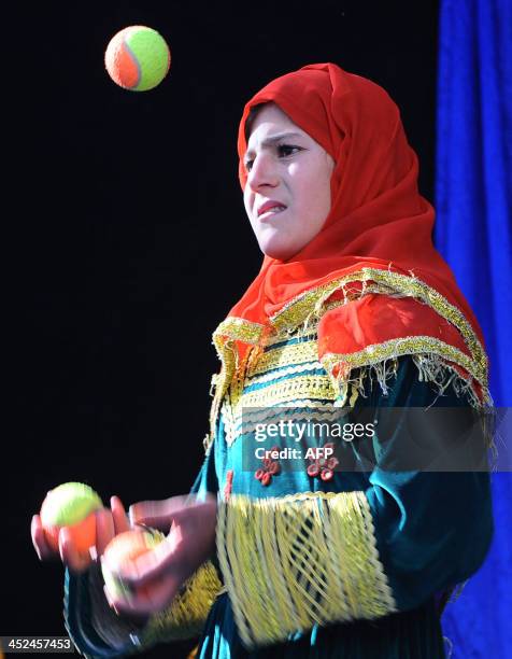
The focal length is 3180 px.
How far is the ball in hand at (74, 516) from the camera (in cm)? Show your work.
Endpoints: (79, 482), (80, 552)
Actual span ~ 5.8 cm
Apparent span = sqrt((80 - 79)**2 + (552 - 482)**2) = 70 px
Depth = focal length * actual span / apparent span = 3180 * 5.8 / 70 = 263.5 cm
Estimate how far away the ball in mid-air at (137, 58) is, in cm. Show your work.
Endpoints: (104, 58), (171, 58)
Actual span ~ 6.1 cm
Apparent span = 171 - 104 = 67 px
Depth = focal length * actual span / apparent span = 3180 * 6.1 / 67 = 289.5 cm
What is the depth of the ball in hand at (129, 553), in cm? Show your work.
Endpoints: (158, 531), (112, 600)
Actual span ~ 6.6 cm
Apparent span = sqrt((158 - 112)**2 + (600 - 531)**2) = 83 px
Depth = focal length * actual span / apparent span = 3180 * 6.6 / 83 = 252.9 cm
